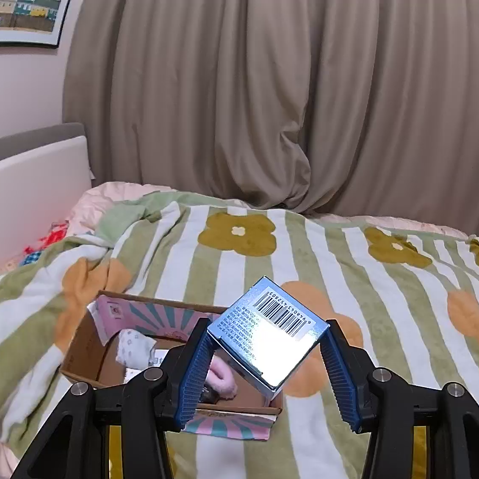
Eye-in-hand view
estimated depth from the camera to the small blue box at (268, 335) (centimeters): 10
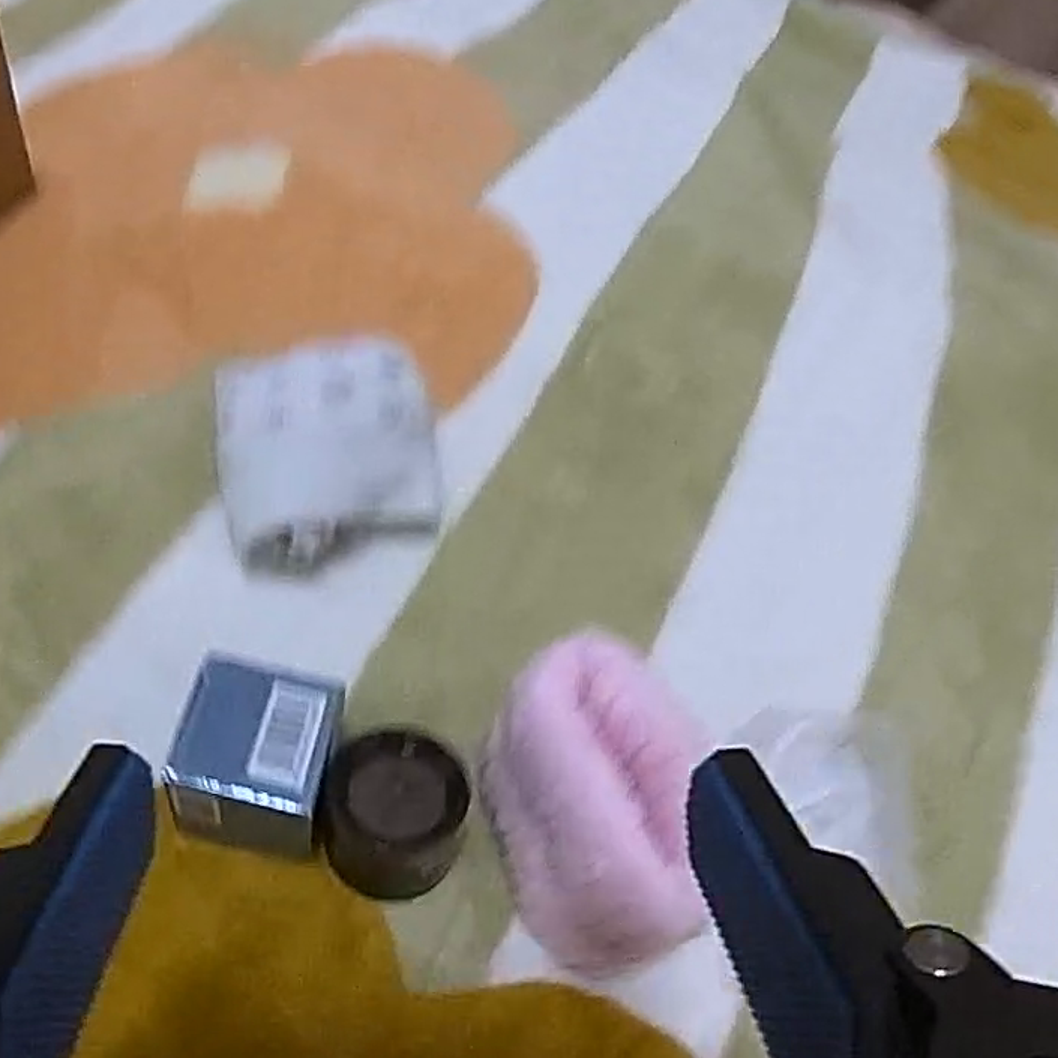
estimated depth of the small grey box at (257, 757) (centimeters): 21
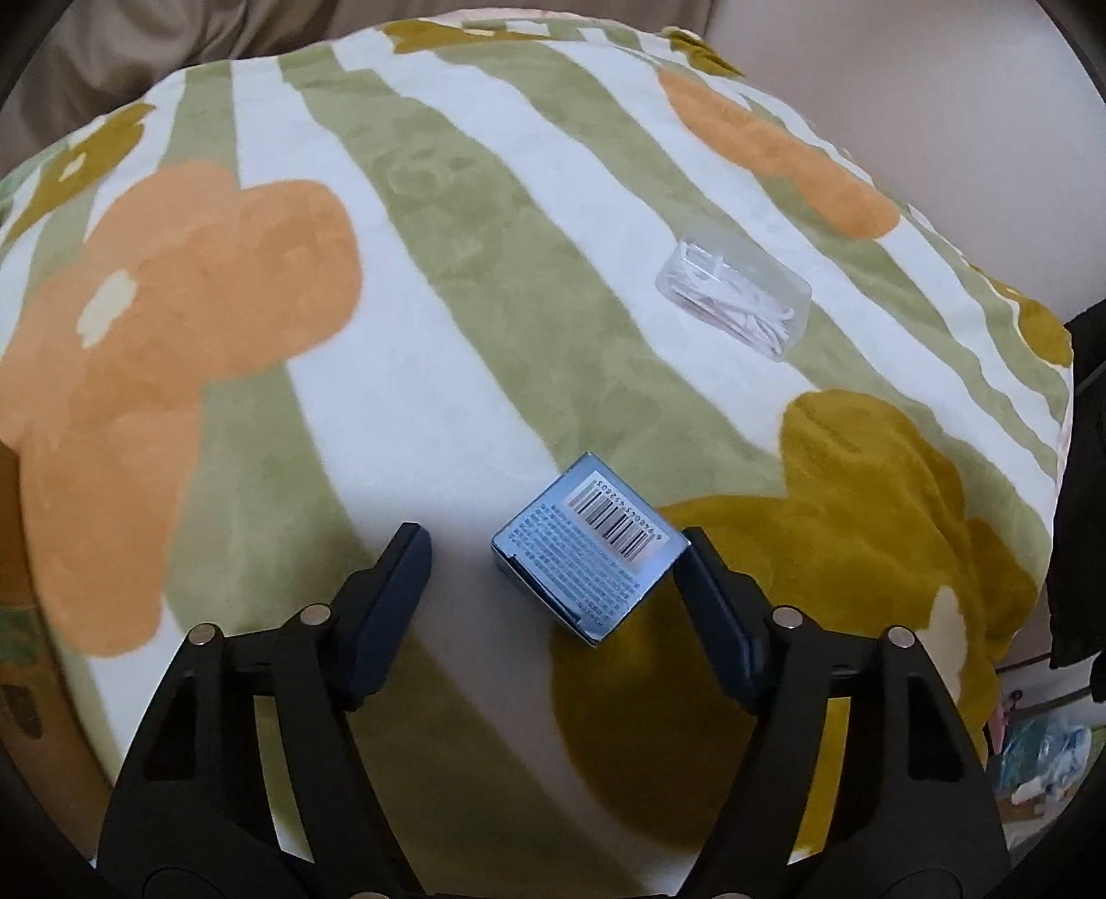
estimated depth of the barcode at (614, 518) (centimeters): 10
